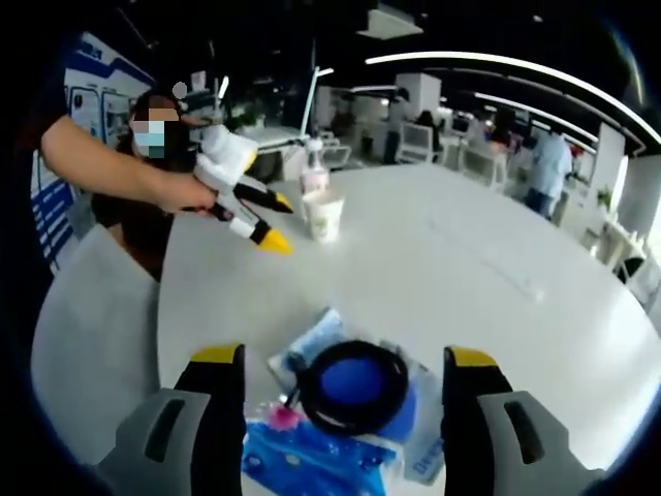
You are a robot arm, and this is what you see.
(1) Check: the strip at (506,271) nearer than 28cm to camera?
Solution: no
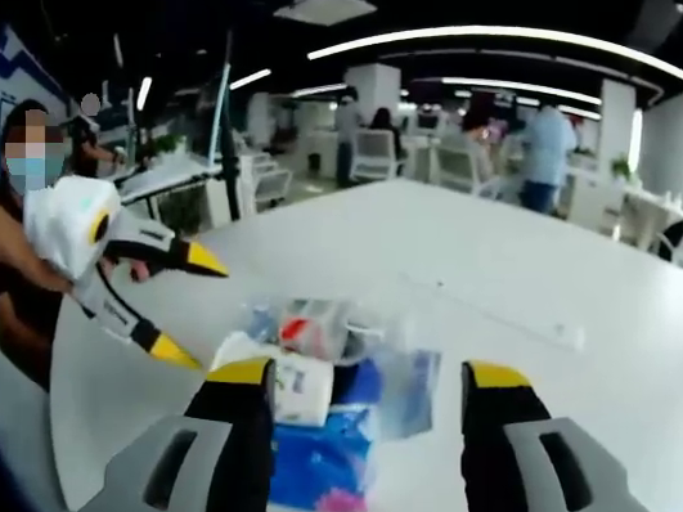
(2) Check: the strip at (506,315) nearer than 57cm to camera?
Solution: yes
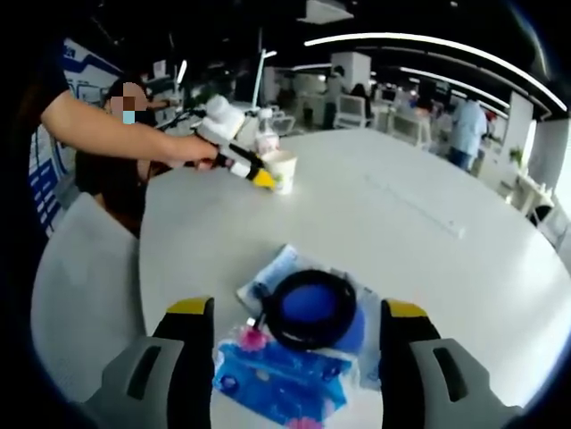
(3) Check: the spot at (349,255) nearer than 10cm to camera?
Solution: no
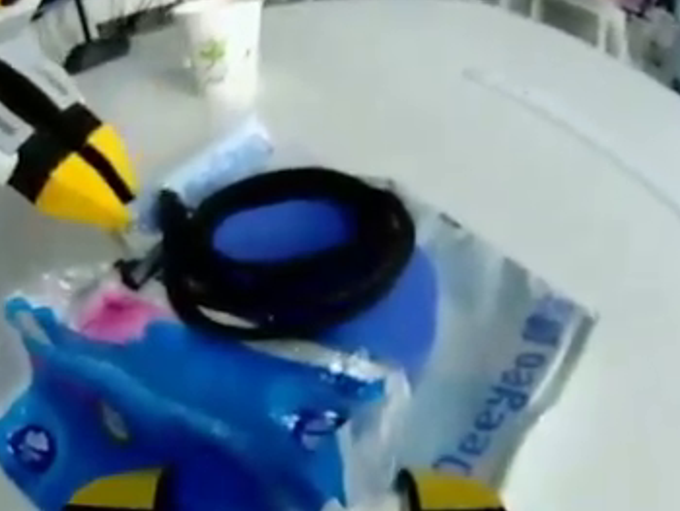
(4) Check: the blue tissue pack at (203,403) nearer than 4.8cm to camera?
Solution: no
